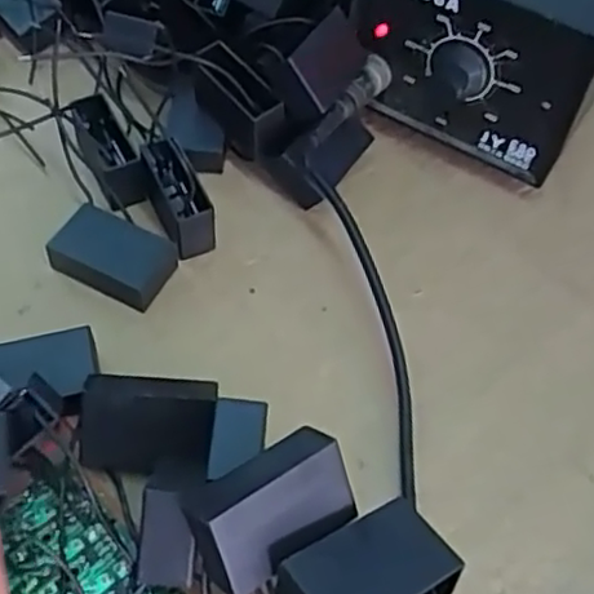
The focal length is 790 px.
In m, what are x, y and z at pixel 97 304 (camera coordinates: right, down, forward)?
(-0.086, 0.003, 0.338)

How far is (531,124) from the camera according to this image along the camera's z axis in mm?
358

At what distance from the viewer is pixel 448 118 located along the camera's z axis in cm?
37.9

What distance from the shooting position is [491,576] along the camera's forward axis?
286mm

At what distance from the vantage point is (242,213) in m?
0.37

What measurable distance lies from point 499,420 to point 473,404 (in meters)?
0.01

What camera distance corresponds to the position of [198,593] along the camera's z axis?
0.26 metres

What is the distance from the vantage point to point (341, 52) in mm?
362

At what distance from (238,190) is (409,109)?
3.63 inches

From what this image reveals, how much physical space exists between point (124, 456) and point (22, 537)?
0.141 feet

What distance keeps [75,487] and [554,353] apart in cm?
20.2

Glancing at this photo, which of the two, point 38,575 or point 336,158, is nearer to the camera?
point 38,575

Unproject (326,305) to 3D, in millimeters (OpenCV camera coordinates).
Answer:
(13, 3, 346)

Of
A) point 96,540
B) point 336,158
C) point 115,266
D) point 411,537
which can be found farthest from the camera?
point 336,158

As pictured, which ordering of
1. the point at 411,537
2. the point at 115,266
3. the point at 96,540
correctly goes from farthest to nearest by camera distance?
the point at 115,266
the point at 96,540
the point at 411,537

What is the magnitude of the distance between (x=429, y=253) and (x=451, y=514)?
12.1cm

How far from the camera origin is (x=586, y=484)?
12.14 inches

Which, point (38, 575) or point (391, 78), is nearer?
point (38, 575)

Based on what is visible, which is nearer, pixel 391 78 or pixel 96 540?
pixel 96 540

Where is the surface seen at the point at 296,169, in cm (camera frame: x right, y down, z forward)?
(0.0, -5.8, 35.9)

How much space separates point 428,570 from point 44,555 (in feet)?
0.42

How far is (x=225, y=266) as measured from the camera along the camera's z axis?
0.35 metres

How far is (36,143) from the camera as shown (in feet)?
1.22
